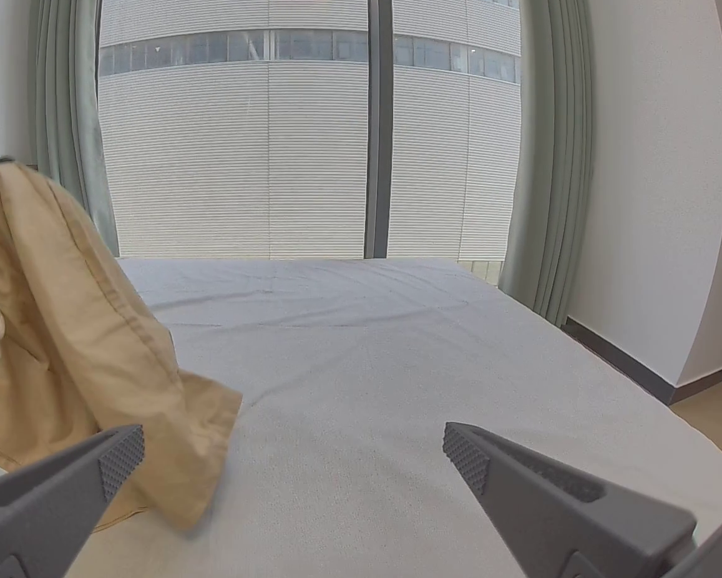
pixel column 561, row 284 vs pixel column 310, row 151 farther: Pixel column 561, row 284
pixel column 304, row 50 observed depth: 4.2 feet
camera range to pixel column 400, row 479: 1.3 feet
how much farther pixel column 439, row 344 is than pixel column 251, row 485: 1.3 feet
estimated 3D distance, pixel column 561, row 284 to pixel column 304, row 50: 5.9 feet
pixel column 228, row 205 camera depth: 4.7 feet
